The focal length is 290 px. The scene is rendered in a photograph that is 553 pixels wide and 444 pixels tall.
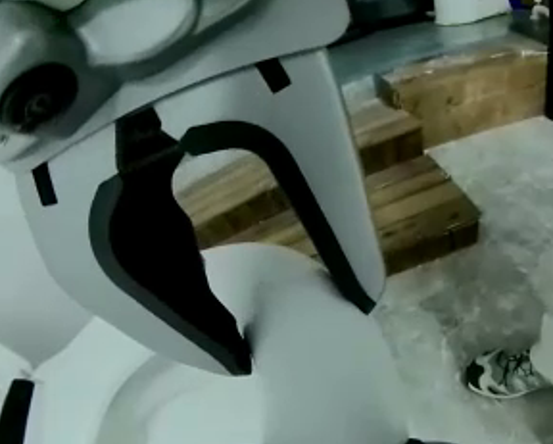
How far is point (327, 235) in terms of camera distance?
0.300 feet

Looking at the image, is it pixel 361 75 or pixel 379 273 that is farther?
pixel 361 75

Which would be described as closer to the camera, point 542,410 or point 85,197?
point 85,197

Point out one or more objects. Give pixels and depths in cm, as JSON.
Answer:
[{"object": "toilet seat", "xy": [317, 391], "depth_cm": 8.0}]

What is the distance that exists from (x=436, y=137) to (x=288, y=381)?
3.991 ft

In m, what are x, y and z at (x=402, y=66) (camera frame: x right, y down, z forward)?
(0.442, -0.606, 1.024)

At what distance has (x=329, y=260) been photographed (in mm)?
98

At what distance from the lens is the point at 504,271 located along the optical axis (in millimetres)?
595

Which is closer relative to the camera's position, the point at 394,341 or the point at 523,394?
the point at 523,394

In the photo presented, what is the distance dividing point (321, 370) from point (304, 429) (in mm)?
20

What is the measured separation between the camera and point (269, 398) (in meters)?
0.09

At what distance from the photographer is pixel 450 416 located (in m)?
0.42

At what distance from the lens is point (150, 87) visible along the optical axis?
2.77 inches

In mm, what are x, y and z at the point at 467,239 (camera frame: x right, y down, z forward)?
(498, 23, 673)

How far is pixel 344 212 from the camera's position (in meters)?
0.09

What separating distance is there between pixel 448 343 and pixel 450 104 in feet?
2.90

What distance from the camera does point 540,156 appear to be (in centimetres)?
81.8

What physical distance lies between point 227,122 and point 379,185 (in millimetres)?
879
